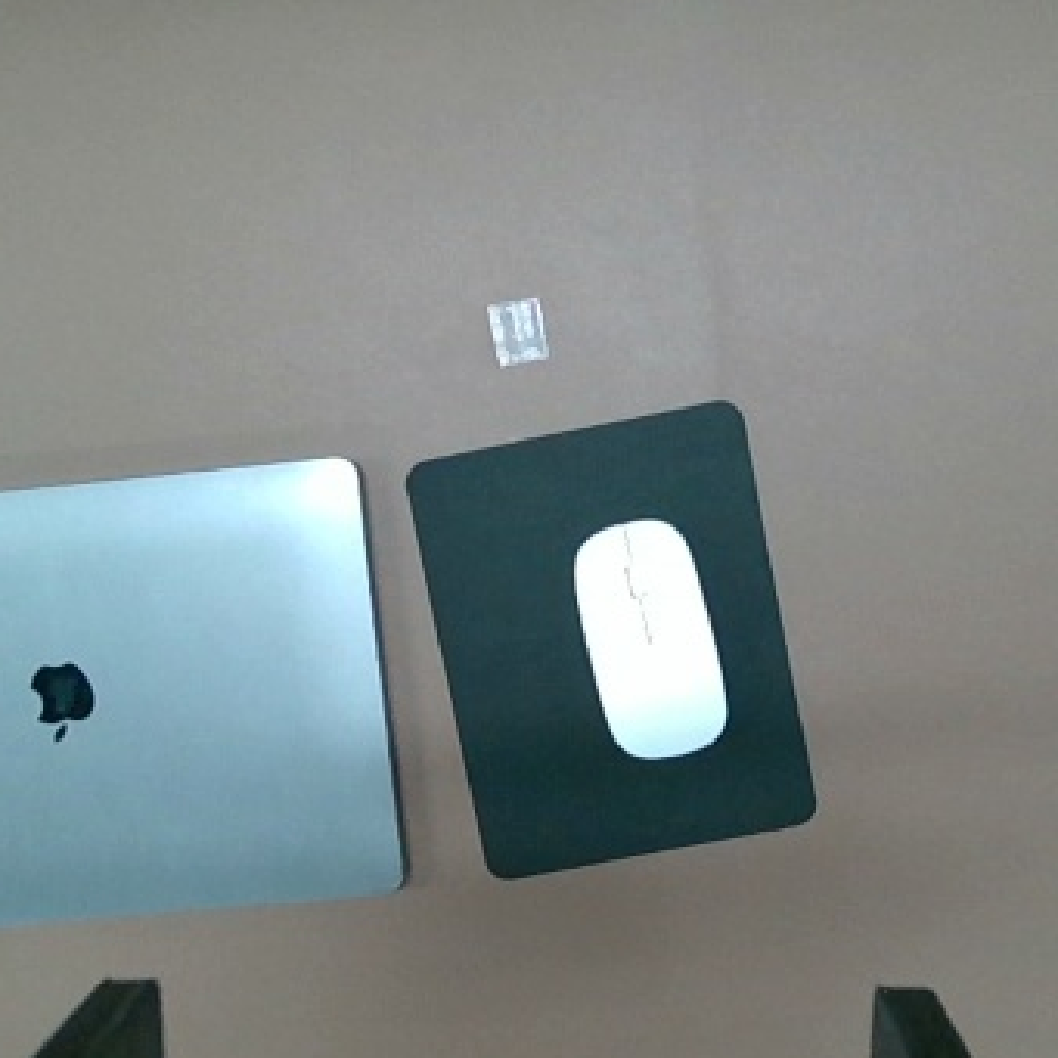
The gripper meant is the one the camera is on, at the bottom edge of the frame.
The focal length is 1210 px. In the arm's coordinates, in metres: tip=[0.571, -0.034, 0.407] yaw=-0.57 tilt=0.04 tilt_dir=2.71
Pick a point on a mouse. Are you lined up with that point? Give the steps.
Mouse: pixel (650, 640)
Spot straight below the gripper: (610, 608)
Offset right in the picture ~ 0.019 m
Offset up in the picture ~ -0.016 m
Picture right, in the arm's axes = (cos(yaw), sin(yaw)) = (cos(-0.57), sin(-0.57)) = (0.842, -0.540)
Picture up, in the arm's axes = (-sin(yaw), cos(yaw)) = (0.540, 0.842)
Move = offset right * picture right + offset up * picture up = 0.019 * (0.842, -0.540) + (-0.016) * (0.540, 0.842) = (0.007, -0.024) m
Goal = tip + move = (0.571, -0.034) + (0.007, -0.024) = (0.578, -0.058) m
Distance to move = sqrt(0.007**2 + (-0.024)**2) = 0.025 m
Lined up (within 0.02 m)? 0.025 >= 0.02, so no
